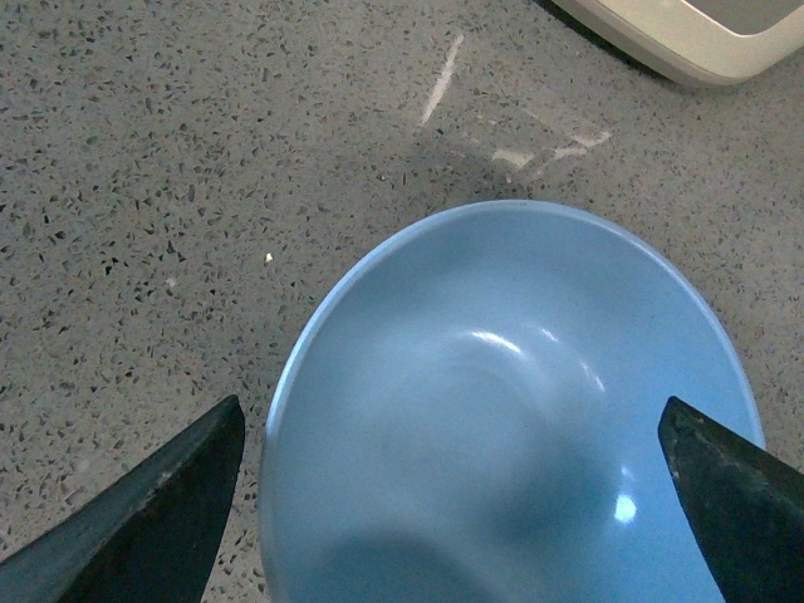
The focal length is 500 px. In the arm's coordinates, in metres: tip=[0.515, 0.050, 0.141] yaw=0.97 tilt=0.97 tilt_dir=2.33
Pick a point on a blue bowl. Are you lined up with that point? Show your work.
Blue bowl: at (461, 451)
Where the gripper would land if lowered straight down: (380, 446)
Gap right in the image ~ 0.027 m
Gap up in the image ~ 0.000 m
Image right, in the arm's axes = (cos(yaw), sin(yaw)) = (cos(0.97), sin(0.97)) = (0.565, 0.825)
Image up, in the arm's axes = (-sin(yaw), cos(yaw)) = (-0.825, 0.565)
Move = gap right * image right + gap up * image up = 0.027 * (0.565, 0.825) + 0.000 * (-0.825, 0.565) = (0.015, 0.022) m
Target = tip + move = (0.515, 0.050) + (0.015, 0.022) = (0.530, 0.072) m
Length of the move = sqrt(0.015**2 + 0.022**2) = 0.027 m
Lined up (within 0.02 m)? 0.027 >= 0.02, so no
